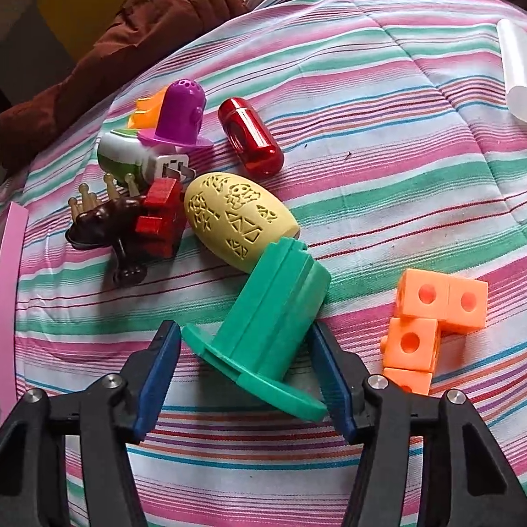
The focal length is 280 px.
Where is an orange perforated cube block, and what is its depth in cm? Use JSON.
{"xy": [409, 346], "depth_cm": 9.0}
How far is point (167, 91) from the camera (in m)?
0.168
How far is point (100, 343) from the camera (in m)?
0.171
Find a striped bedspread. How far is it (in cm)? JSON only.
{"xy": [376, 85], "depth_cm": 16.6}
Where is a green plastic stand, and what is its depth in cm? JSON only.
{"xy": [254, 346], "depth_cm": 10.2}
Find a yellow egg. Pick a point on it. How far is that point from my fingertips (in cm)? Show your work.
Where the fingertips would meet: pixel (246, 329), depth ≈ 12.9 cm
Yellow egg: pixel (231, 213), depth ≈ 13.5 cm
Forward = object depth − fingertip depth = 13.5 − 12.9 = 0.6 cm
Right of the fingertips ≈ -0.7 cm
Down from the fingertips ≈ -5.5 cm
Straight-line distance = √(forward² + right² + down²) = √(0.6² + (-0.7)² + (-5.5)²) = 5.6 cm
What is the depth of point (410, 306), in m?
0.092
